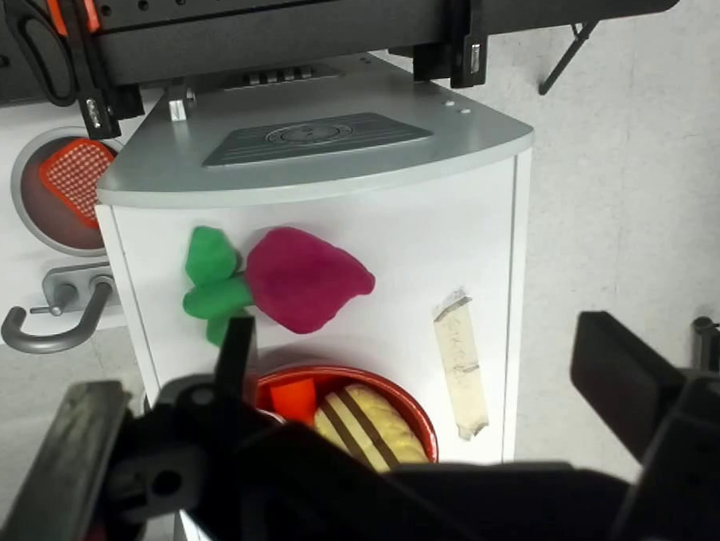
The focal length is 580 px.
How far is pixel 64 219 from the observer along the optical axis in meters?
0.72

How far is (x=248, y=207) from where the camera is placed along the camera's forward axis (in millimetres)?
338

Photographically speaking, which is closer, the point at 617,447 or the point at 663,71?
the point at 663,71

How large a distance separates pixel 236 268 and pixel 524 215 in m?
0.18

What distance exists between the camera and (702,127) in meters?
1.32

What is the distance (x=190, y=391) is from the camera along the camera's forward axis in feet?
0.37

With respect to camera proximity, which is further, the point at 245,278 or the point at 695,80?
the point at 695,80

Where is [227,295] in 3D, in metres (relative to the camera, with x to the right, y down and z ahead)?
(-0.078, 0.015, 0.336)

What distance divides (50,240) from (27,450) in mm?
925

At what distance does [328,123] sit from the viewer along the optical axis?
0.40 meters

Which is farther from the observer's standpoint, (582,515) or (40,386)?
(40,386)

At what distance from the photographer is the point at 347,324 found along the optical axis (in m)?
0.38

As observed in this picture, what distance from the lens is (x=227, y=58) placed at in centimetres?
41.5

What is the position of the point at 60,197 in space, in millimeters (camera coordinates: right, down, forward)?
(-377, -91, 708)

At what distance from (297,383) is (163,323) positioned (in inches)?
3.70

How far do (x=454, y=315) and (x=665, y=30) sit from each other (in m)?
1.09

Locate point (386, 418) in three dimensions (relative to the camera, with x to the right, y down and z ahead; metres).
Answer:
(0.016, 0.093, 0.368)

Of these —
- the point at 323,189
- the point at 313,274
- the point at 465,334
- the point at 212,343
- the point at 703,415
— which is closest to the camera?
the point at 703,415

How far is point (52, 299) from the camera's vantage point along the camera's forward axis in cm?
70.9

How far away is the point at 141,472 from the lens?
10.8cm

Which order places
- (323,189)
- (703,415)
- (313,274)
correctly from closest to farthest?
(703,415) → (323,189) → (313,274)

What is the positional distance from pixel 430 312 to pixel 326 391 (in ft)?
0.28

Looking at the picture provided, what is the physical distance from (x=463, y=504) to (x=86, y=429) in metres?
0.06
